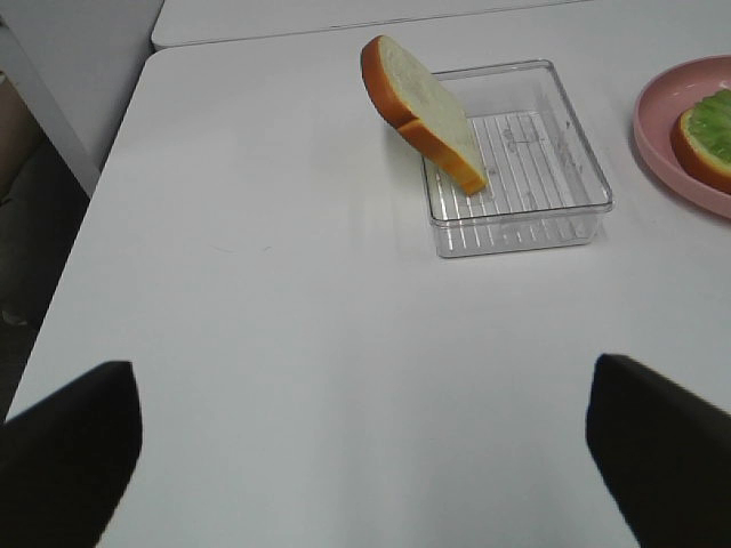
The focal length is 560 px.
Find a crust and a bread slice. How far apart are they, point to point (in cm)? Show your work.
Crust: pixel (382, 94), depth ≈ 41.8 cm
Bread slice: pixel (409, 97), depth ≈ 43.3 cm
Gap in the image plane ≈ 2.2 cm
Depth gap = 43.3 - 41.8 = 1.5 cm
Distance = sqrt(gap in the image plane^2 + depth gap^2) = sqrt(2.2^2 + 1.5^2) = 2.7 cm
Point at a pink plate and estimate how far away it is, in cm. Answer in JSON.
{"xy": [681, 86], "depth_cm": 53.0}
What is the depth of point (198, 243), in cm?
48.4
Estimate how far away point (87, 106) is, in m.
0.569
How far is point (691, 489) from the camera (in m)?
0.089
